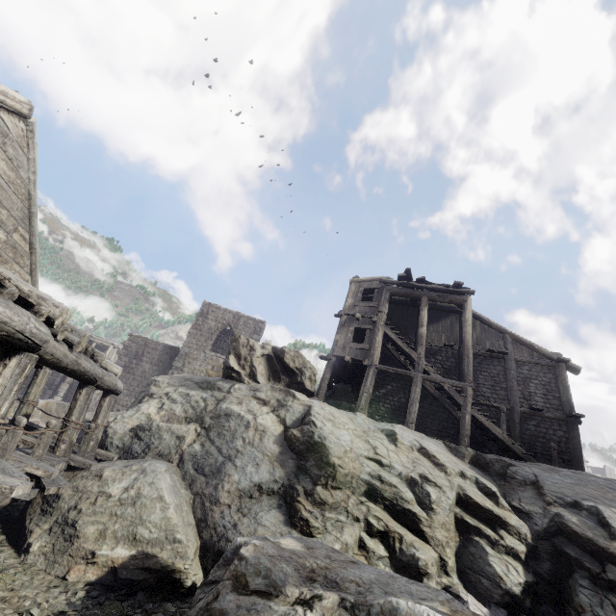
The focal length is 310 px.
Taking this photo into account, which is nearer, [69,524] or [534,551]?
[69,524]

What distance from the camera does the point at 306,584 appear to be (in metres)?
3.20

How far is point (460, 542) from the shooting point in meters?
8.76

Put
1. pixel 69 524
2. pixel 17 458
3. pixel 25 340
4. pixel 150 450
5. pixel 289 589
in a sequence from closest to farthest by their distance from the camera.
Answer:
pixel 289 589 → pixel 25 340 → pixel 17 458 → pixel 69 524 → pixel 150 450

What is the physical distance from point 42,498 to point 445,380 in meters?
15.3

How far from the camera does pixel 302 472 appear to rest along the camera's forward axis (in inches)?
350

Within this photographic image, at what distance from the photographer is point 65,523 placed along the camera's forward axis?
6906 mm

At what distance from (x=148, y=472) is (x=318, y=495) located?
14.7 ft

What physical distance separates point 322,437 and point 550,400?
45.5 ft

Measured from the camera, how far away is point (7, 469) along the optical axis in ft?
16.4

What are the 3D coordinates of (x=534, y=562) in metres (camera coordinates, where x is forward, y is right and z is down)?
(8.52, 6.27, 7.04)

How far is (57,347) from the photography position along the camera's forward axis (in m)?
5.97

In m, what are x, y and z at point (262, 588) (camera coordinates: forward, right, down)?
(3.14, -0.47, 2.86)

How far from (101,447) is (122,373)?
16.6 metres

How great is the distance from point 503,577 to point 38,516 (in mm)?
11379

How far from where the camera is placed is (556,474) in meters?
10.6

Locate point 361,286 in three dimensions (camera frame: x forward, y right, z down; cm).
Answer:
(1928, 334, -136)

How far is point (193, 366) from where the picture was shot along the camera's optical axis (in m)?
25.8

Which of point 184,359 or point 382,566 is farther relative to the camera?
point 184,359

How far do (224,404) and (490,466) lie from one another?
10399 millimetres

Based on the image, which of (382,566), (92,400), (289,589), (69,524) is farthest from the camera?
(92,400)

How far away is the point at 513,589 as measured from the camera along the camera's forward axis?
7688mm
